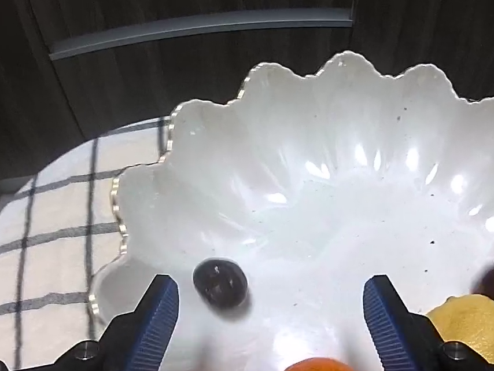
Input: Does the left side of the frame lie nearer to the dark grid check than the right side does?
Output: Yes.
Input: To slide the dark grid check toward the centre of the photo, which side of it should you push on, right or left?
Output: Left.
